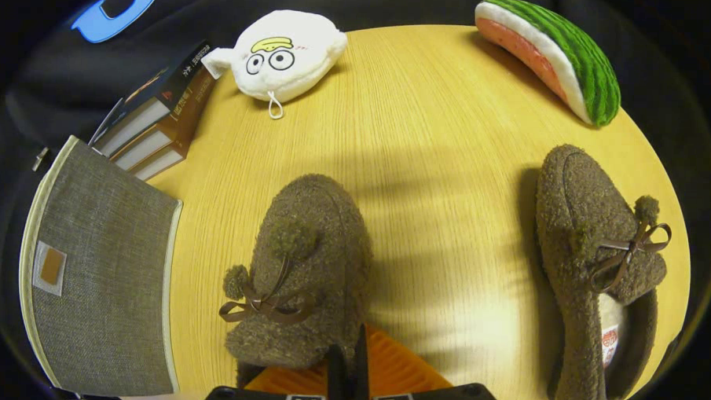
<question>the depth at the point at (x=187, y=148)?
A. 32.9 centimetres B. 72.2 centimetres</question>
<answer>A. 32.9 centimetres</answer>
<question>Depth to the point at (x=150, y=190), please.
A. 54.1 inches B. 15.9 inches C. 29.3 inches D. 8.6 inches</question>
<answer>D. 8.6 inches</answer>
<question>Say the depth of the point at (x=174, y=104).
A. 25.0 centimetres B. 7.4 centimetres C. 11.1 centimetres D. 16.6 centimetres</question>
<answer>A. 25.0 centimetres</answer>
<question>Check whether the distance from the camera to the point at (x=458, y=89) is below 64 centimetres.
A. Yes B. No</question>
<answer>A. Yes</answer>
